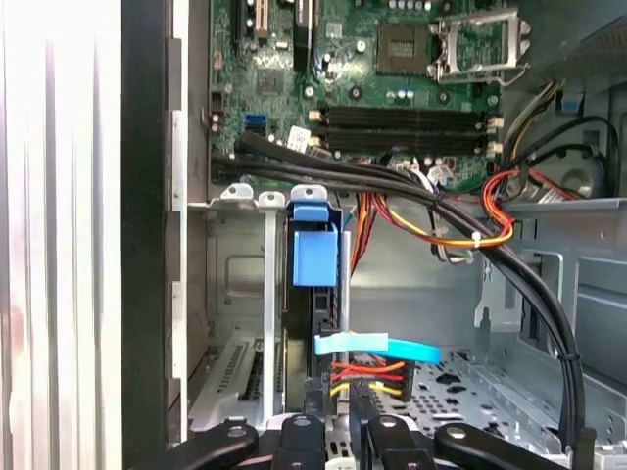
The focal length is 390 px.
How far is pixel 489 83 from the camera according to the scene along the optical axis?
324mm

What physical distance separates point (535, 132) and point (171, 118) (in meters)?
0.309

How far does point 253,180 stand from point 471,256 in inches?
7.46

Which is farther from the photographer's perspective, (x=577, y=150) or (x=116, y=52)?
(x=577, y=150)

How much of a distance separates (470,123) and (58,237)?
1.203ft

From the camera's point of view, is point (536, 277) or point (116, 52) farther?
point (536, 277)

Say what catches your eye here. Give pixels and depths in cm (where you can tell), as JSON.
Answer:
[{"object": "blue cable", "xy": [377, 345]}, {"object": "disk", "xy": [316, 295], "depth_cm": 19.2}]

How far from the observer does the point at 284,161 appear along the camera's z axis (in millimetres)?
256

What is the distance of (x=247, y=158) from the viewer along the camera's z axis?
277mm

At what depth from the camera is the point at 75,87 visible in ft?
1.073

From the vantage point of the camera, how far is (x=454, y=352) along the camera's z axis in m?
0.353

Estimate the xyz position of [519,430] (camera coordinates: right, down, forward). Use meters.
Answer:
(0.123, 0.115, 0.229)

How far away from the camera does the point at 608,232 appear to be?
21.5cm

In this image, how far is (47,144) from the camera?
328mm

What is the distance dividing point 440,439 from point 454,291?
26.8 cm

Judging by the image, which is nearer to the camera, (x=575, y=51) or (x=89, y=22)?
(x=575, y=51)

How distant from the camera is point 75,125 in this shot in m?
0.329

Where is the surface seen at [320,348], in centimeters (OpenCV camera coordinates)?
(0.3, 5.0, 17.9)
